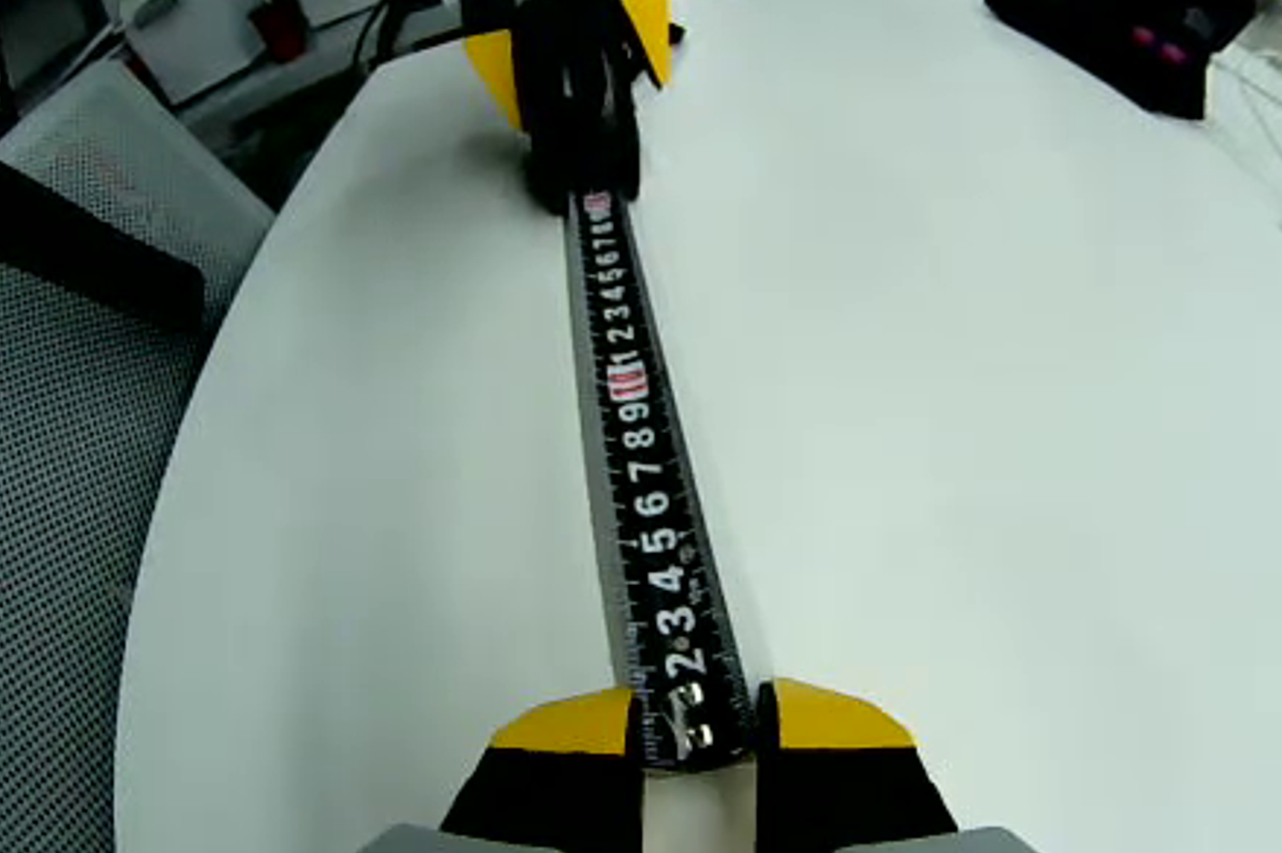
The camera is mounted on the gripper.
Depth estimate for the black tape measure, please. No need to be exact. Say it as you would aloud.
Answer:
Fourteen centimetres.
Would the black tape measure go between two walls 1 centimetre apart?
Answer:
No.
